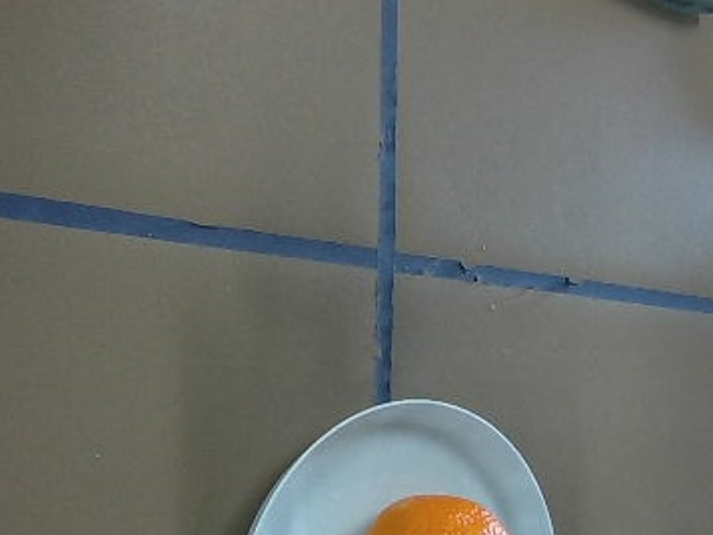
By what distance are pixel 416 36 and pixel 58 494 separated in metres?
0.282

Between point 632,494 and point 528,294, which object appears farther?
point 632,494

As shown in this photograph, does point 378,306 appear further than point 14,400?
Yes

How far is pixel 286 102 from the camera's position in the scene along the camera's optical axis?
1.420 ft

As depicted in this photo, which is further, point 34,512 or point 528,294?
point 528,294

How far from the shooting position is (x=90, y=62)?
1.250 feet

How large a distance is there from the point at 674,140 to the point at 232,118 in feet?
1.026

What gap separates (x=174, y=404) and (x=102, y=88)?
0.435ft

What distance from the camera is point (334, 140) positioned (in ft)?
1.464

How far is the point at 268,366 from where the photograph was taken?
0.413m

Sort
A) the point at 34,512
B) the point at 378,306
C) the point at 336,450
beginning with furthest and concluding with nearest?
the point at 378,306 → the point at 336,450 → the point at 34,512

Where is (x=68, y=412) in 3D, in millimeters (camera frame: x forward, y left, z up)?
(361, 113, -57)

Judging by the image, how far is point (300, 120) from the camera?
1.431 feet

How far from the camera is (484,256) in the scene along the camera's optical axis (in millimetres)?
493

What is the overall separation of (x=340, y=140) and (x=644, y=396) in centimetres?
25.3

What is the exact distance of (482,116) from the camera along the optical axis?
502 millimetres

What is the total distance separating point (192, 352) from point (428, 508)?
0.126 meters

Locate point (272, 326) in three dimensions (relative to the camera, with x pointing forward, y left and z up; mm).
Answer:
(417, 38, -27)

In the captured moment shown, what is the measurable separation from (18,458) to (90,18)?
0.177 meters

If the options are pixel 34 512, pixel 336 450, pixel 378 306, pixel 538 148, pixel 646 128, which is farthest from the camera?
pixel 646 128

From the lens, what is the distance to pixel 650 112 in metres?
0.584

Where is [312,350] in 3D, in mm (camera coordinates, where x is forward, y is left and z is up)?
(427, 20, -38)

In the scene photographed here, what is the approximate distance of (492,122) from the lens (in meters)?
0.506
